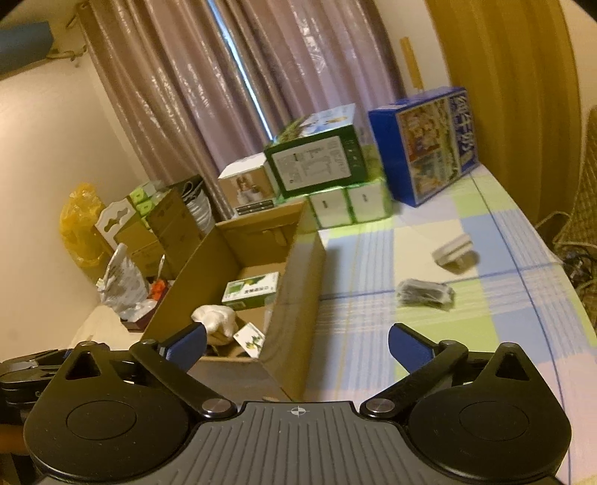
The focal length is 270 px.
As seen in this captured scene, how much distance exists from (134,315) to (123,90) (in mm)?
1592

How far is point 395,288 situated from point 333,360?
160mm

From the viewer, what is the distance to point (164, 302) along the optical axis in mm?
418

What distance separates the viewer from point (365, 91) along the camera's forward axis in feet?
4.342

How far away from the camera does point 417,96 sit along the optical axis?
1.779 feet

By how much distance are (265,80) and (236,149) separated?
498 millimetres

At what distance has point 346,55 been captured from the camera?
3.947 feet

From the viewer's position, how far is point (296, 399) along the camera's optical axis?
0.328 metres

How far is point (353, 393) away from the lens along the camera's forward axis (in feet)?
1.080

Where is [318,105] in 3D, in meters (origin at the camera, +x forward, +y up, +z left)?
(1.397, 0.860, -0.117)

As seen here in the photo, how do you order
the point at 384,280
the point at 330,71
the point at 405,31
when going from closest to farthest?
the point at 384,280
the point at 405,31
the point at 330,71

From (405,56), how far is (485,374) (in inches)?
47.02

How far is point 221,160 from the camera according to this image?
1694 mm

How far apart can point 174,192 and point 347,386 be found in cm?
145.8

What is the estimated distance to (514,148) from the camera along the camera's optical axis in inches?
23.80

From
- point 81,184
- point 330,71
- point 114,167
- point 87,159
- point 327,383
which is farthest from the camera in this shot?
point 114,167

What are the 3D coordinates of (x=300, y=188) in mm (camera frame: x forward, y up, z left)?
(612, 157, -8)

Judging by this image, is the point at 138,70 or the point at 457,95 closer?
the point at 457,95

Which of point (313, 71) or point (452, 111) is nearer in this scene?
point (452, 111)

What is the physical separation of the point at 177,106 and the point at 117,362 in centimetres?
184.6

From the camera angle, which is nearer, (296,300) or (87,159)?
(296,300)

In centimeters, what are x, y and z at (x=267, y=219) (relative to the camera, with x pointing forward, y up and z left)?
(55.1, 7.7, 5.8)

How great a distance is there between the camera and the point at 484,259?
0.408m
